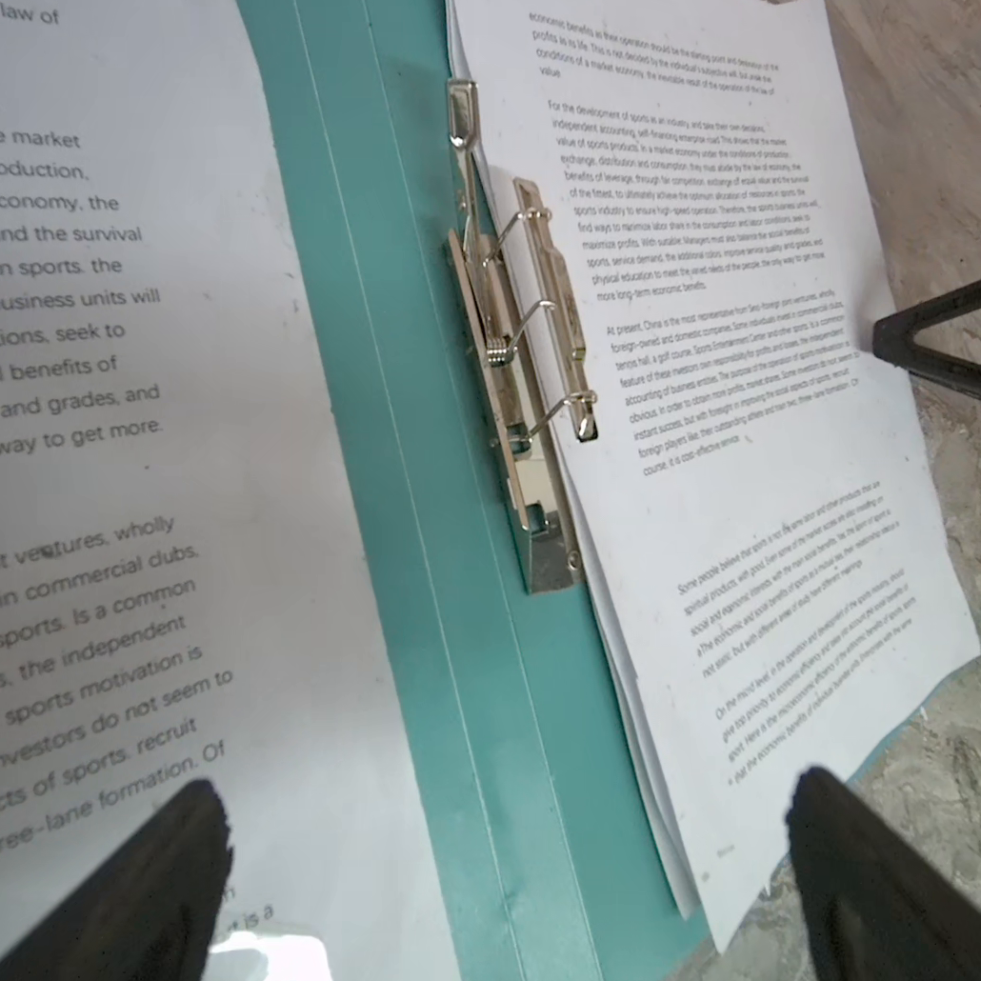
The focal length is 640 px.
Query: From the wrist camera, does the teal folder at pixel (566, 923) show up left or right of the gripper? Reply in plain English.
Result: Should be right.
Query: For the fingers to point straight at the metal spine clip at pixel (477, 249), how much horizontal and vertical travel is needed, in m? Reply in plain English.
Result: 0.007 m left and 0.051 m up.
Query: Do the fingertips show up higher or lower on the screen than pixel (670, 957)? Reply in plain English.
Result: In the image, the fingertips appear higher than pixel (670, 957).
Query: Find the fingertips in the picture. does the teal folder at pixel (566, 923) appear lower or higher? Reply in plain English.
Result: The teal folder at pixel (566, 923) is lower in the picture.
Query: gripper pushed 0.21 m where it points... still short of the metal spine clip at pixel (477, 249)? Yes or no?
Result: No
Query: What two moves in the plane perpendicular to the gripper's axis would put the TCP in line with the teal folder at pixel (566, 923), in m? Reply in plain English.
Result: You'd move 0.017 m right and 0.094 m down.
